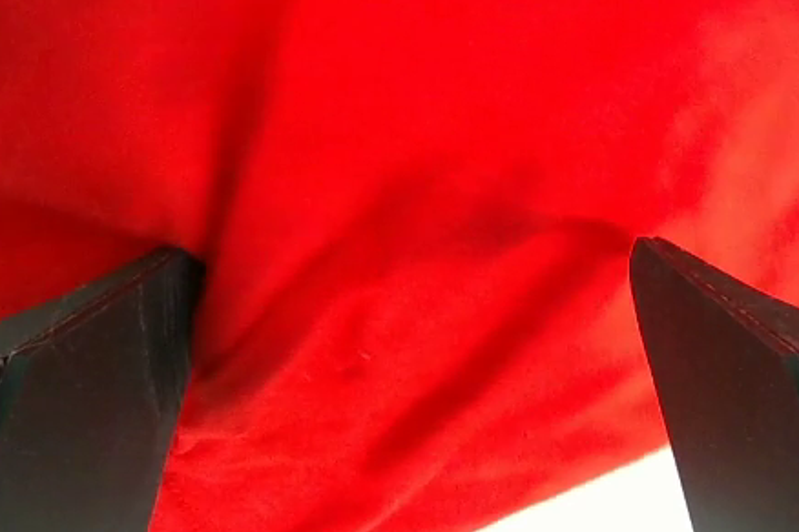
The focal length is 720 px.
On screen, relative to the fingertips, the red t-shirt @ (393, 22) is higher.
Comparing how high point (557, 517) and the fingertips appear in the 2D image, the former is lower.
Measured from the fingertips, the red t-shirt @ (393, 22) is 0.048 m away.
